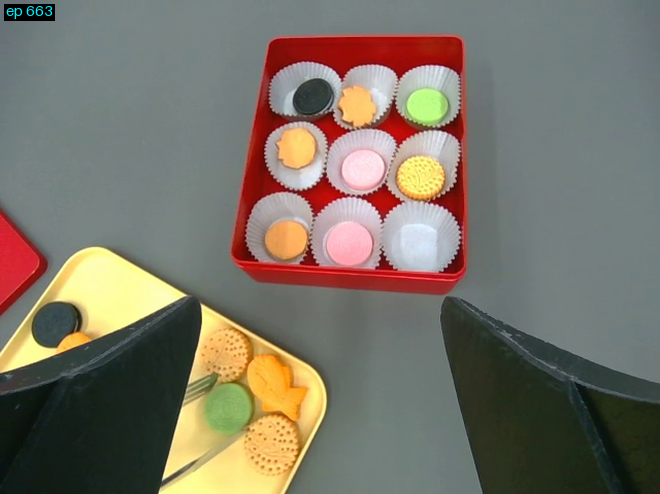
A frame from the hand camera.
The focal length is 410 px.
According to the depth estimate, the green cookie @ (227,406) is 0.36 m from the camera.
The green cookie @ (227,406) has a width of 0.04 m.
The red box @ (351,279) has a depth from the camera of 0.36 m.
